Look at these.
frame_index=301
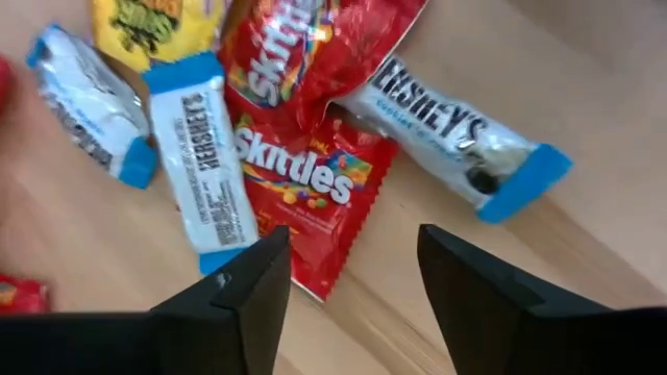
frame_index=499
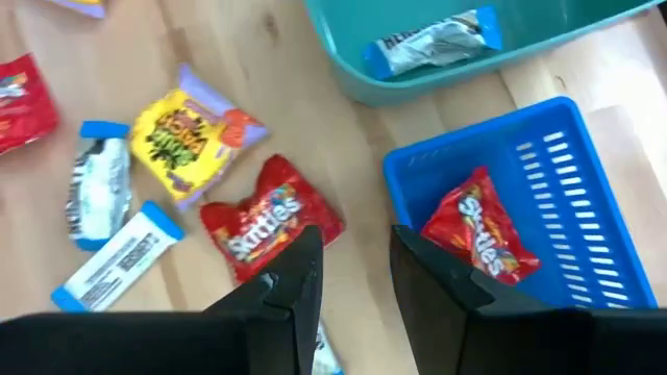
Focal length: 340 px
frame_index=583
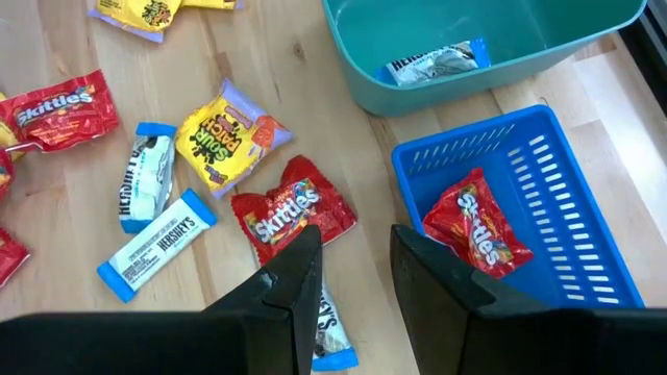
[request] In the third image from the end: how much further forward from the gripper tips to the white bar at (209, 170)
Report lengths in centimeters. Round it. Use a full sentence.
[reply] Along the gripper's pointing direction, the white bar at (209, 170) lies ahead of the fingertips by 4 cm.
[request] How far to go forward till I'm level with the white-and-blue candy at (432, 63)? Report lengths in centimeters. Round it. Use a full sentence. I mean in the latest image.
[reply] Moving straight along its axis, the tool tip reaches the level of the white-and-blue candy at (432, 63) after 19 cm.
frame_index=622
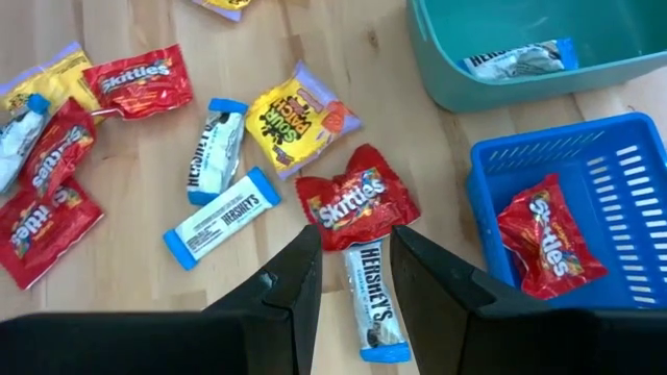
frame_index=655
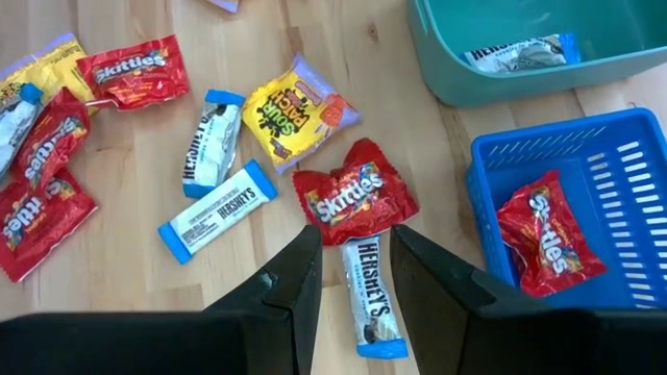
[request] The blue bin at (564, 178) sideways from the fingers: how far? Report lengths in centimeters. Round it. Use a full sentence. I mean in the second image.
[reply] The side-to-side move that centers the gripper on the blue bin at (564, 178) is 13 cm right.
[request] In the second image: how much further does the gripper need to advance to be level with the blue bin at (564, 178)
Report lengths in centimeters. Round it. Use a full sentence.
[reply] The approach depth from the fingertips to the blue bin at (564, 178) is about 10 cm.
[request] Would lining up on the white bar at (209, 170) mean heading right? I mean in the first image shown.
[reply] no
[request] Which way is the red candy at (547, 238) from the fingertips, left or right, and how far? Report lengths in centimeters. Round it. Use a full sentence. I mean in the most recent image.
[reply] The sideways correction needed to align the end effector with the red candy at (547, 238) is 14 cm right.
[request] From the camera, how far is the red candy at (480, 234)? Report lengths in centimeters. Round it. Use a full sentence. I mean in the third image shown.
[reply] The estimated depth of the red candy at (480, 234) from the camera is 25 cm.
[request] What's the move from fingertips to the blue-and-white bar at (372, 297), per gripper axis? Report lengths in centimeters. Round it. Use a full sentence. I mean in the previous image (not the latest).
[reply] Expressed in the hand's own frame, the displacement to the blue-and-white bar at (372, 297) is 2 cm right, 10 cm down and 10 cm forward.
